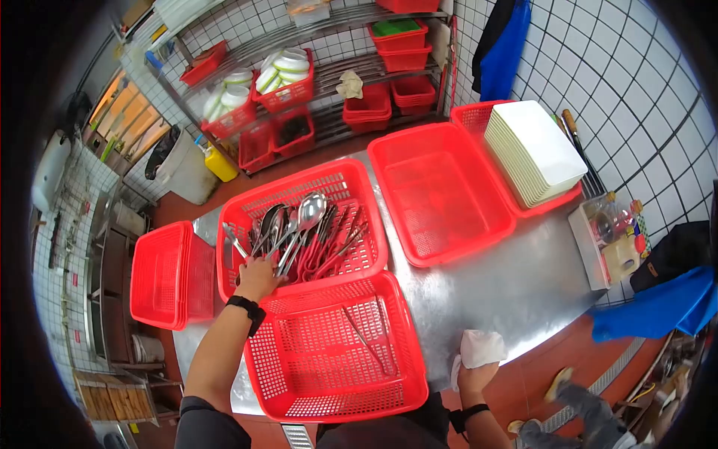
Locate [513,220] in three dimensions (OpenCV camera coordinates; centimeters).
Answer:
(35.0, -2.9, 52.4)

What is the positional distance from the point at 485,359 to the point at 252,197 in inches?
30.01

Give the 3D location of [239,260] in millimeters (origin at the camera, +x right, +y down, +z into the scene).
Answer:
(-407, 84, 578)

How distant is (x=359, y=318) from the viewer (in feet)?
1.934

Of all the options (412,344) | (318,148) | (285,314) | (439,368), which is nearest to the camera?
(412,344)

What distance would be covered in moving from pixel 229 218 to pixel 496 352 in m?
0.847

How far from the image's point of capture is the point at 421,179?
716 mm

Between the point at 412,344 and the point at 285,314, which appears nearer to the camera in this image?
the point at 412,344

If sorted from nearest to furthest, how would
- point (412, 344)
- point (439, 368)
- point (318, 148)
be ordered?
point (412, 344) → point (439, 368) → point (318, 148)

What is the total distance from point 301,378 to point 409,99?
1.923m

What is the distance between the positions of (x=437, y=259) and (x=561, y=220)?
1.642ft

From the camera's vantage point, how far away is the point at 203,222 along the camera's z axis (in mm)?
738

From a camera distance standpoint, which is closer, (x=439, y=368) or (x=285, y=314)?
(x=439, y=368)

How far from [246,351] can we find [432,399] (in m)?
0.635

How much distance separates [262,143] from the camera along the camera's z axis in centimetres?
190.4

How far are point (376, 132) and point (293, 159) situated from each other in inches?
30.29

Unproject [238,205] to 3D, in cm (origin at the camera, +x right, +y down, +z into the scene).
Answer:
(-42.0, -8.0, 59.4)

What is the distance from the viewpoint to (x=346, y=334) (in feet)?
1.898

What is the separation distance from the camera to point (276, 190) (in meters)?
0.596

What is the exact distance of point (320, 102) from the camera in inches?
68.78

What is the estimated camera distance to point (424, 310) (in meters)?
0.581

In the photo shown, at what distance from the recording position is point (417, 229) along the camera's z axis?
660 millimetres
